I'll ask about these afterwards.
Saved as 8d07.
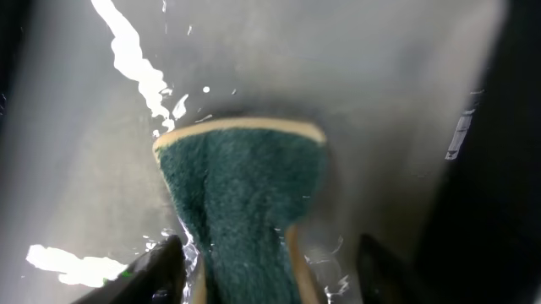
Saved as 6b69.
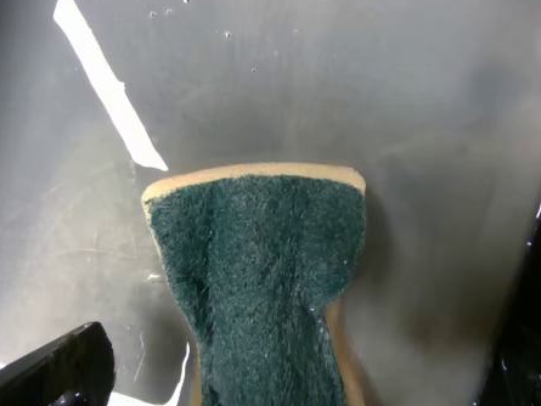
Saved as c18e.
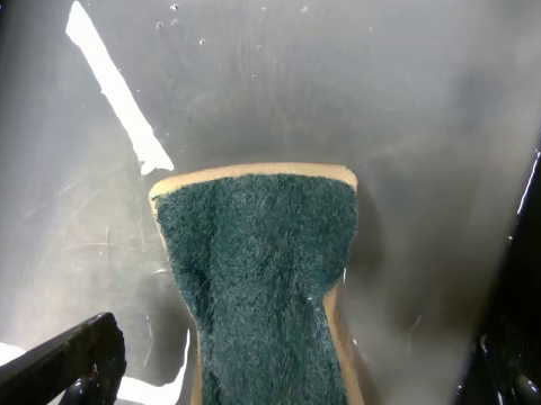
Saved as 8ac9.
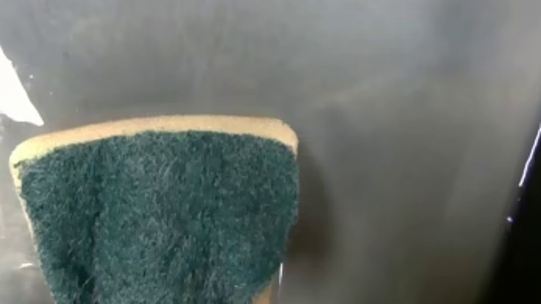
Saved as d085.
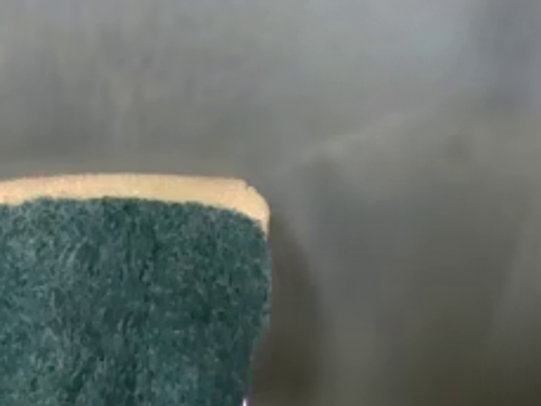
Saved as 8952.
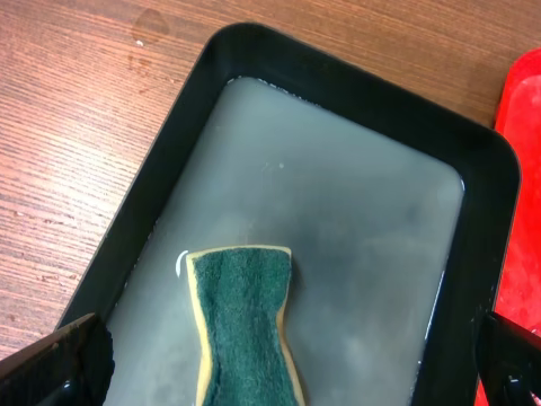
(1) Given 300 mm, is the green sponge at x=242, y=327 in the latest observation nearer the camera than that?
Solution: Yes.
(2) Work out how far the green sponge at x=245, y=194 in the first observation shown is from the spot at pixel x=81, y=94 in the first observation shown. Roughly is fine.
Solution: Roughly 74 mm.
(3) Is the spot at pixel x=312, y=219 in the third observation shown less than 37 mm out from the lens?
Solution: No.
